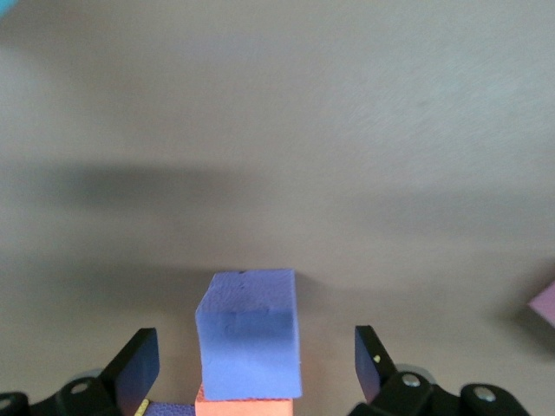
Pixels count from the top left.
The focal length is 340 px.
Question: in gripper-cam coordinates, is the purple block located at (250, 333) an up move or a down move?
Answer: down

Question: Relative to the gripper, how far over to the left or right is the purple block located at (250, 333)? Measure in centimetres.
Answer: 0.5 cm to the left

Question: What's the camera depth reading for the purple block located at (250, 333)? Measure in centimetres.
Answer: 18.3 cm

